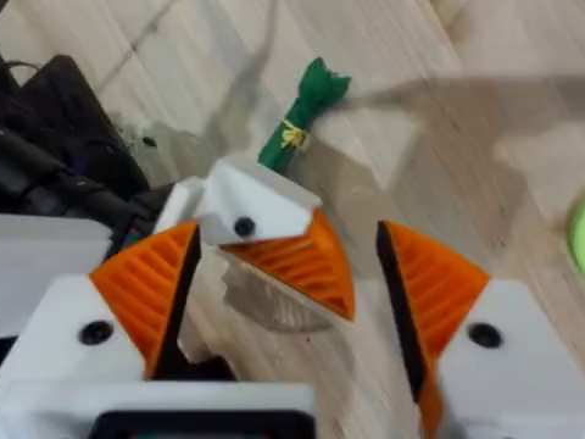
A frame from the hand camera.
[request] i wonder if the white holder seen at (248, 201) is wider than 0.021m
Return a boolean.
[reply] True
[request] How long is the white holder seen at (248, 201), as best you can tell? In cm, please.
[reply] Approx. 6.2cm.
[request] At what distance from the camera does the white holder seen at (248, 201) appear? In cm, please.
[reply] Approx. 20.2cm.
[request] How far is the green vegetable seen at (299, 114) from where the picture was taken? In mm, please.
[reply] Approx. 350mm.
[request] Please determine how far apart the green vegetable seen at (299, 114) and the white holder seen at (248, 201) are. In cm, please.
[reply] Approx. 16.8cm.
